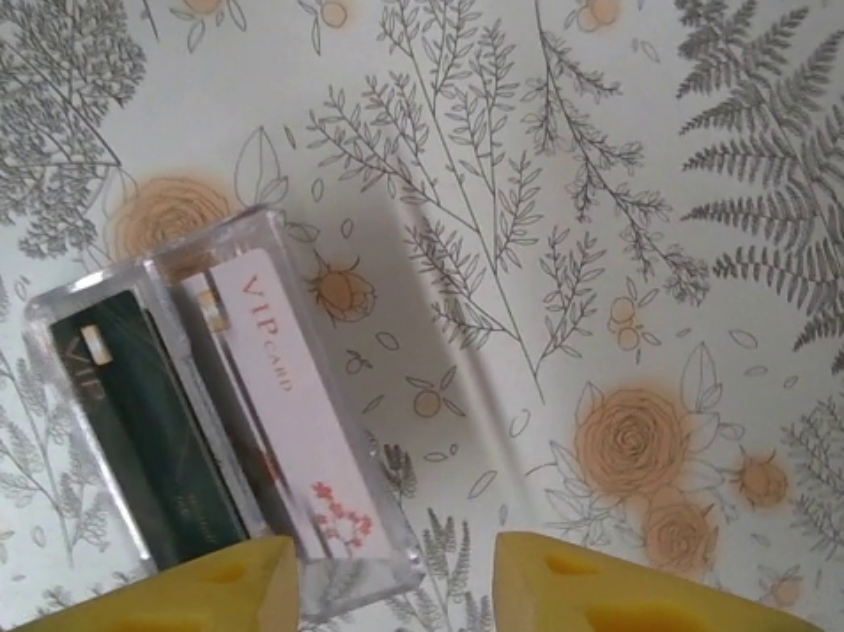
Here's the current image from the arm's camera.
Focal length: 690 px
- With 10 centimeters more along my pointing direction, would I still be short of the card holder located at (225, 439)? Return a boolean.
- False
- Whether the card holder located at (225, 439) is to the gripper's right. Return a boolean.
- False
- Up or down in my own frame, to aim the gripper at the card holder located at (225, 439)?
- Down
